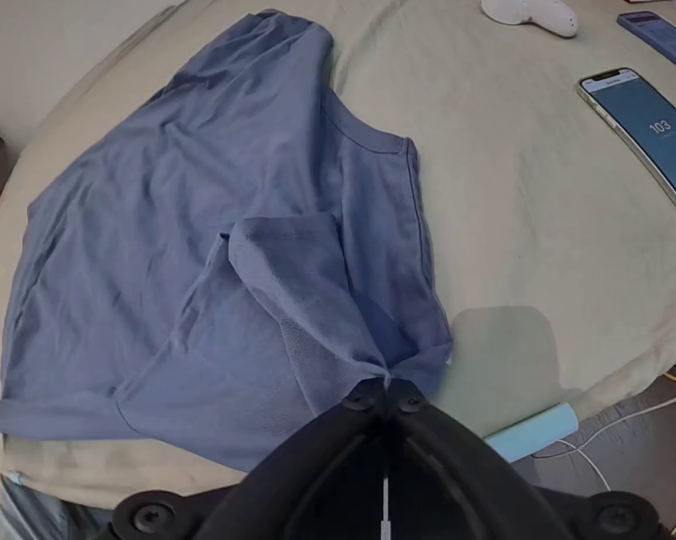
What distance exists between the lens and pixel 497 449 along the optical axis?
132 millimetres

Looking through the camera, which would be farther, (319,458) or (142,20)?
(142,20)

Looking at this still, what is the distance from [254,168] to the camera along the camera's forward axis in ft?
0.897

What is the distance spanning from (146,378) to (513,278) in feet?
0.844

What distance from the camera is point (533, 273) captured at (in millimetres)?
163

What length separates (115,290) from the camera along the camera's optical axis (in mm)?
285

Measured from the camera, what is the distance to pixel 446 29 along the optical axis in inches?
11.33

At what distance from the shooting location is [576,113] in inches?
7.52

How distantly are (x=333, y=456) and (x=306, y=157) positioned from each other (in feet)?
0.706

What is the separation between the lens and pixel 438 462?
0.067 meters

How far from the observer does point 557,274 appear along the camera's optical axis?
6.21 inches

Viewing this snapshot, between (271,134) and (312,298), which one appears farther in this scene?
(271,134)

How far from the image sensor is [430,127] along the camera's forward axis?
0.233 meters

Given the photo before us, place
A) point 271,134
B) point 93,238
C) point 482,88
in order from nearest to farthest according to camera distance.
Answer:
point 482,88 < point 271,134 < point 93,238

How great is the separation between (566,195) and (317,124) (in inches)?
7.75

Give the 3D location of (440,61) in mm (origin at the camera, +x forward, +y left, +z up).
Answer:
(265, -93, 197)

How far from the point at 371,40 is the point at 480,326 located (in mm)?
331

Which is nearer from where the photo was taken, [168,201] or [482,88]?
[482,88]

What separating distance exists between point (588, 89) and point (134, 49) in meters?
1.238

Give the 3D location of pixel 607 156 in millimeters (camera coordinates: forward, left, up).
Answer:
(170, -185, 77)

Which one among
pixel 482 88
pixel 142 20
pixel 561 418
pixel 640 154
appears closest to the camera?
pixel 561 418

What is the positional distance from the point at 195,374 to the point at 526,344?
0.657 feet

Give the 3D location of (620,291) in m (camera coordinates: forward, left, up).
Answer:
(0.139, -0.153, -0.016)
